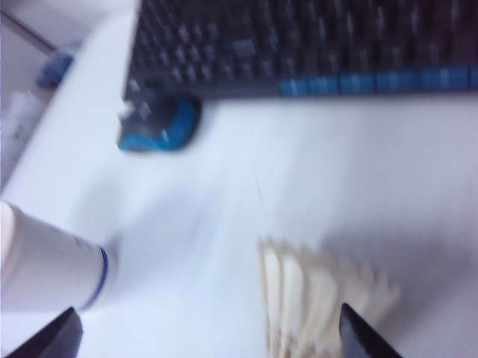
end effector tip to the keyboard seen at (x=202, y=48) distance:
27 centimeters
